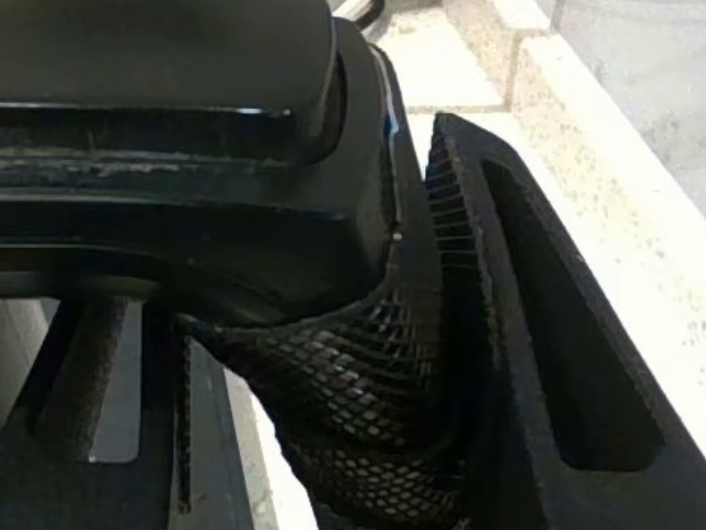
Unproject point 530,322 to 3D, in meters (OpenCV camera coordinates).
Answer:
(0.017, 0.006, 0.101)

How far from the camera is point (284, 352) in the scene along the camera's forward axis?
0.087 metres

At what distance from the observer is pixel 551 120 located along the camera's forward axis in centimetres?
43.6

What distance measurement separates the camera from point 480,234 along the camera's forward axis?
4.12 inches

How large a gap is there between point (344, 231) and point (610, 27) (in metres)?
0.360

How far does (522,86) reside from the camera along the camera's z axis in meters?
0.457

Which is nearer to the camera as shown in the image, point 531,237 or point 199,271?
point 199,271

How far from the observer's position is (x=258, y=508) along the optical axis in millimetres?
325

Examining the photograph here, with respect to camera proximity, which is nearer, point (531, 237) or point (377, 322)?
point (377, 322)

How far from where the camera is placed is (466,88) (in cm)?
48.8

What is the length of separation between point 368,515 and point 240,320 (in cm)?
3.2

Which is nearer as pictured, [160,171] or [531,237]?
[160,171]

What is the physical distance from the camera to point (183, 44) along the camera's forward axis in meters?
0.078

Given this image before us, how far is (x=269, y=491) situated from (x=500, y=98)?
0.754 ft

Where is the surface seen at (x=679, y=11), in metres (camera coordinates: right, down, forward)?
(0.115, -0.090, 0.361)

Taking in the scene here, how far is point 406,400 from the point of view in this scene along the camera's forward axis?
0.308 feet

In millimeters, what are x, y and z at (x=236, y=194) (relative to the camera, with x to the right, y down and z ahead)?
(-9, -5, 73)

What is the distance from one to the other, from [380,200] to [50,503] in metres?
0.035

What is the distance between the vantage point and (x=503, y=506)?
0.088 meters

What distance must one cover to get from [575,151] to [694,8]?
0.084m
